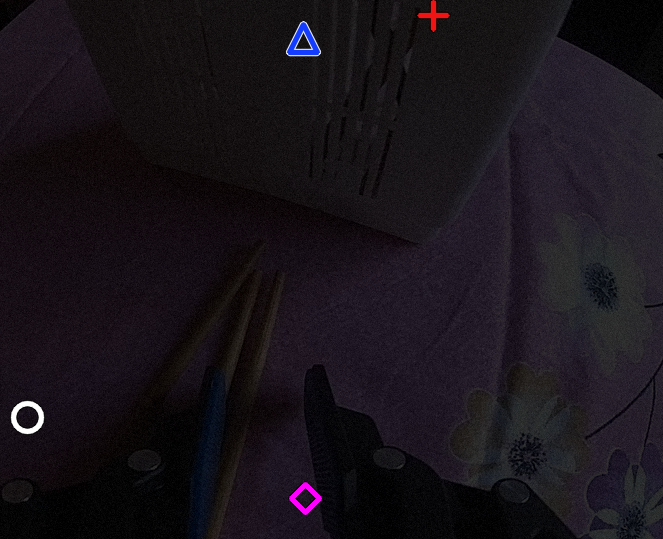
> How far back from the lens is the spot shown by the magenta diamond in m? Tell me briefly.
Around 0.122 metres.
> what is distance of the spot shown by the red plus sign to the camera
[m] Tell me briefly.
Approximately 0.074 metres.
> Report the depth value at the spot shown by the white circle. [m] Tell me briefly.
Its depth is about 0.120 metres.
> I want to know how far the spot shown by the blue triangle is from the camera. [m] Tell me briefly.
The camera is 0.090 metres from the spot shown by the blue triangle.
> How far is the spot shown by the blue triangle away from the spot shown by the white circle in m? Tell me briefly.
Close to 0.159 metres.
